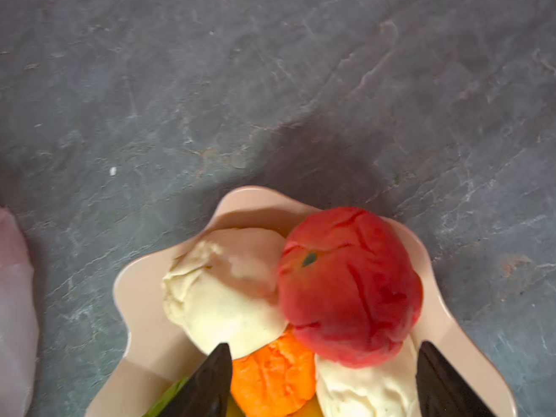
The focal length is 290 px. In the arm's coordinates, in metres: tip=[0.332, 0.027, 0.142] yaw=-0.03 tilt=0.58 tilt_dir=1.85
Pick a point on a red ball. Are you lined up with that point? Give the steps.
Red ball: pixel (349, 287)
Where the gripper would land: (324, 342)
Gap right in the picture ≈ 0.009 m
Gap up in the picture ≈ 0.020 m
Picture right, in the arm's axes = (cos(yaw), sin(yaw)) = (cos(-0.03), sin(-0.03)) = (1.000, -0.030)
Picture up, in the arm's axes = (-sin(yaw), cos(yaw)) = (0.030, 1.000)
Move = gap right × picture right + gap up × picture up = 0.009 × (1.000, -0.030) + 0.020 × (0.030, 1.000) = (0.010, 0.020) m
Target = tip + move = (0.332, 0.027) + (0.010, 0.020) = (0.342, 0.047) m
Distance to move = √(0.010² + 0.020²) = 0.022 m
Lined up (within 0.02 m)? 0.022 ≥ 0.02, so no
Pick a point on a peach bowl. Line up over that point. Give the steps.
Peach bowl: pixel (139, 349)
Where the gripper would land: (324, 342)
Gap right in the picture ≈ -0.144 m
Gap up in the picture ≈ -0.039 m
Picture right, in the arm's axes = (cos(yaw), sin(yaw)) = (cos(-0.03), sin(-0.03)) = (1.000, -0.030)
Picture up, in the arm's axes = (-sin(yaw), cos(yaw)) = (0.030, 1.000)
Move = gap right × picture right + gap up × picture up = -0.144 × (1.000, -0.030) + (-0.039) × (0.030, 1.000) = (-0.145, -0.035) m
Target = tip + move = (0.332, 0.027) + (-0.145, -0.035) = (0.187, -0.008) m
Distance to move = √((-0.145)² + (-0.035)²) = 0.149 m
Lined up before moving (within 0.02 m)? 0.149 ≥ 0.02, so no
